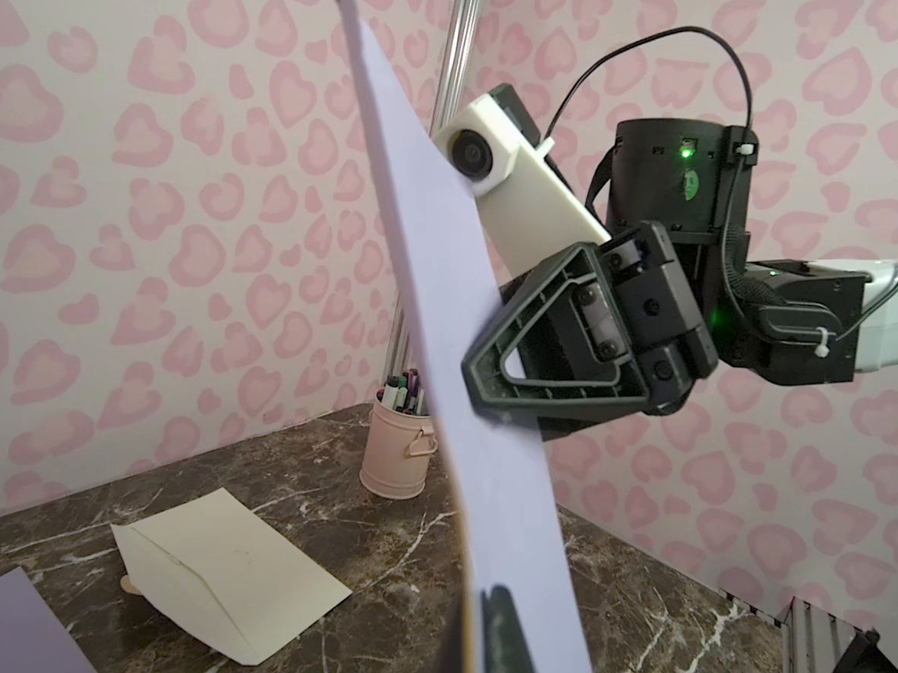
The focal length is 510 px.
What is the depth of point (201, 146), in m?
0.60
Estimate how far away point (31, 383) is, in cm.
52.6
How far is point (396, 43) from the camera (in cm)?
80.1
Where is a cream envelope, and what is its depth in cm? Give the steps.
Position in the image: (211, 563)
Opposite edges: (178, 625), (263, 521)
Size in the image = √((263 - 178)² + (625 - 521)²) = 134 px
Real size ≈ 13.9 cm
Depth = focal length × real size / size in the image = 510 × 13.9 / 134 = 52.9 cm
